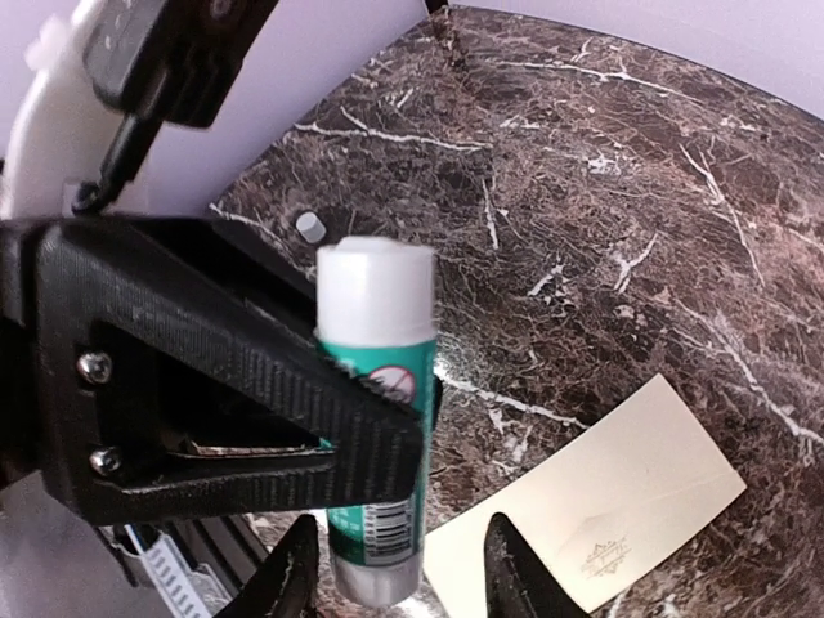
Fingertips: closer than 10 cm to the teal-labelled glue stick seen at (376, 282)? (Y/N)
Y
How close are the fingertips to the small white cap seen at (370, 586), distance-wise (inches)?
Close to 0.6 in.
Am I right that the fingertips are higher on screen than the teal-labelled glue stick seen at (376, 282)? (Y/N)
N.
